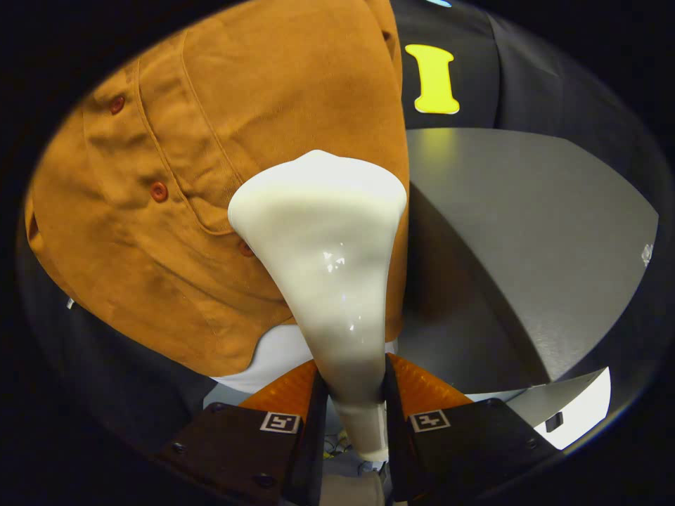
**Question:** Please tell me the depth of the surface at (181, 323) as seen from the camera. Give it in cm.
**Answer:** About 16.2 centimetres

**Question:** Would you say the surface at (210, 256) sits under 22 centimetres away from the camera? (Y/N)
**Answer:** Y

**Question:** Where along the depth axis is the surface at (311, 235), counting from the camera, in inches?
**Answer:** About 4.4 inches

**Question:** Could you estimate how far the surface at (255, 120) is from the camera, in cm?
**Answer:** About 9.4 centimetres

